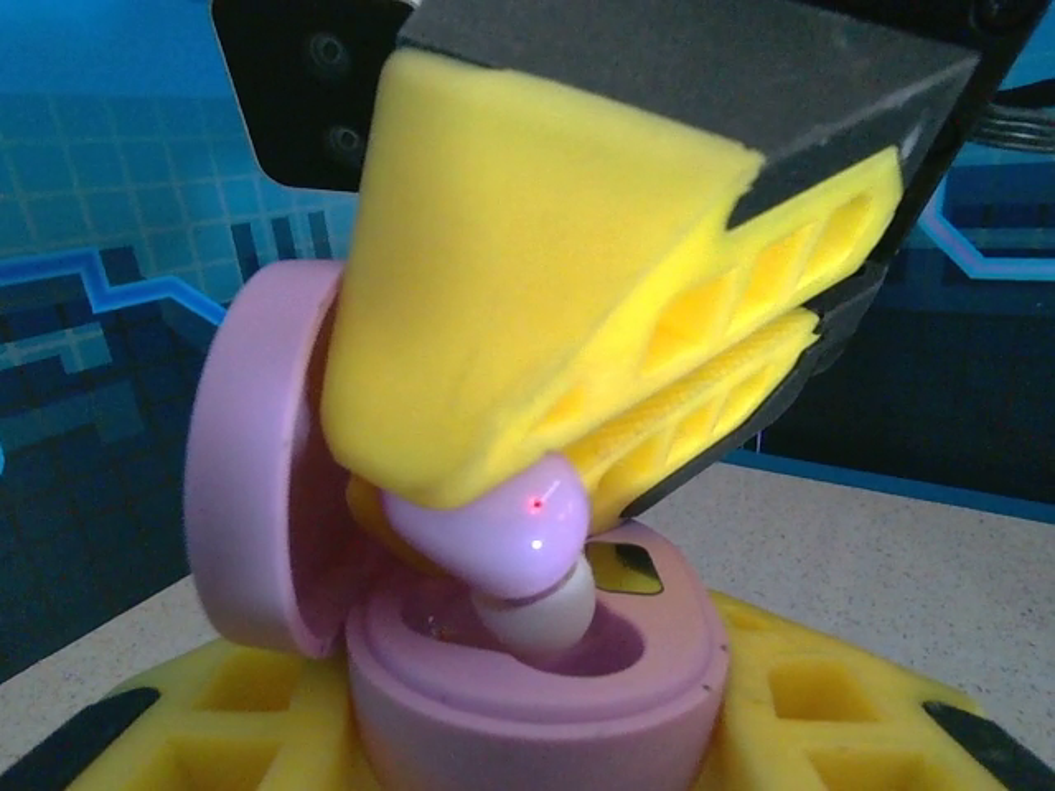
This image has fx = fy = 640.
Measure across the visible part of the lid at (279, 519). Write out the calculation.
True size: about 3.1 cm
Edge pixels: (248, 284), (297, 652)
Size in pixels = sqrt((297 - 248)^2 + (652 - 284)^2) = 371 px
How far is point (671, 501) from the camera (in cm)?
62.9
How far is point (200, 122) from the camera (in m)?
0.54
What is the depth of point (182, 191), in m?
0.54
